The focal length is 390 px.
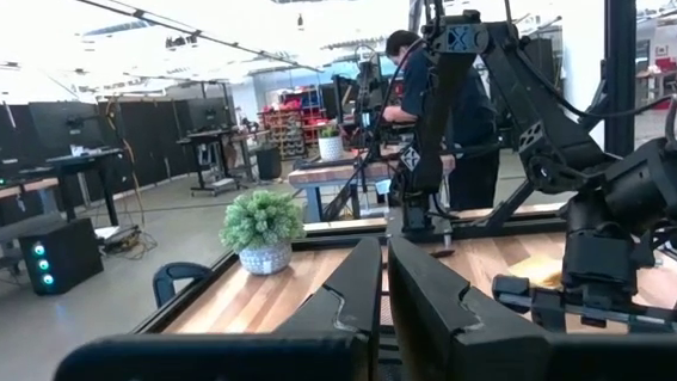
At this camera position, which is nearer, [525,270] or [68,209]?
[525,270]

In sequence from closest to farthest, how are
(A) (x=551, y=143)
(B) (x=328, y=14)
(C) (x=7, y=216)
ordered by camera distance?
(A) (x=551, y=143)
(C) (x=7, y=216)
(B) (x=328, y=14)

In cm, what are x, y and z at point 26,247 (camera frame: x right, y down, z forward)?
(-239.7, 44.1, 305.1)

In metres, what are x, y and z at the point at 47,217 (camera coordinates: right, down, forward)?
(-2.571, 0.243, 3.493)

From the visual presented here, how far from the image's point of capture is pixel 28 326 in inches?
102.83

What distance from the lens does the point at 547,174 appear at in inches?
16.65

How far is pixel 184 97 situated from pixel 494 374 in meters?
5.674

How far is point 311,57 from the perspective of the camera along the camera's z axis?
4930 millimetres

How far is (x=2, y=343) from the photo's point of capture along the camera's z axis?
2.433 m

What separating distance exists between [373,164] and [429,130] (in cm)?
119.4

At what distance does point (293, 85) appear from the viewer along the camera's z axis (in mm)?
5092

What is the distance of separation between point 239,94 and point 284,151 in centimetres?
97.3

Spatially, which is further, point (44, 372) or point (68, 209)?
point (68, 209)

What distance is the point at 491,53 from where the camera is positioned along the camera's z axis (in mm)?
520

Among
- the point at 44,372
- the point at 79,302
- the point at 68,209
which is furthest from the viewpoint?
the point at 68,209

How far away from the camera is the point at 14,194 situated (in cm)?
305.4

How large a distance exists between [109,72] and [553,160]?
548.8 centimetres

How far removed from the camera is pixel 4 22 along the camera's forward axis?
4018 mm

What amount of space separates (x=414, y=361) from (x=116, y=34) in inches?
220.29

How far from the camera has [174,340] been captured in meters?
0.035

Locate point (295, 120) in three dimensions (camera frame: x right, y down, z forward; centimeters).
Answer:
(-54.5, -90.0, 497.2)

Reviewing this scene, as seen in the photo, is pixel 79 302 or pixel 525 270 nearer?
pixel 525 270

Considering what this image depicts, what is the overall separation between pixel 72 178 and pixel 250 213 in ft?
13.855
